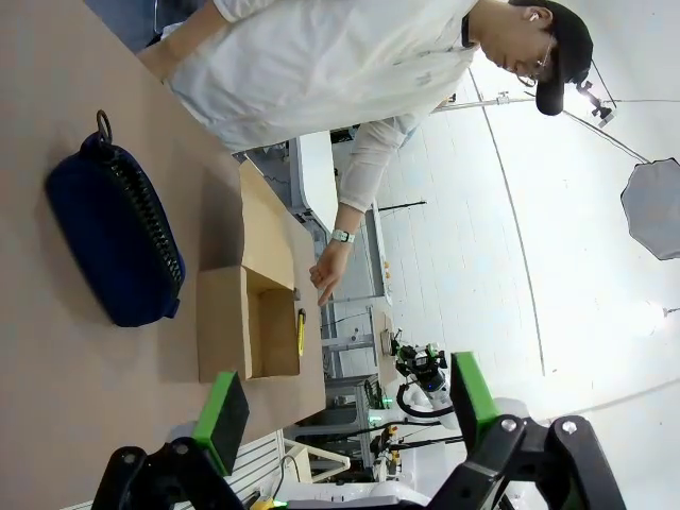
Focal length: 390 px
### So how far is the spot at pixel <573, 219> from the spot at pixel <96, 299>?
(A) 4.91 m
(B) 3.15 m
A

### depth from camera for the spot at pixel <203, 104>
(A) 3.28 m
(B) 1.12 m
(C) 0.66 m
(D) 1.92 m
C

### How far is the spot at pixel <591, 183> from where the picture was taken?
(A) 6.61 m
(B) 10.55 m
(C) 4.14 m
C

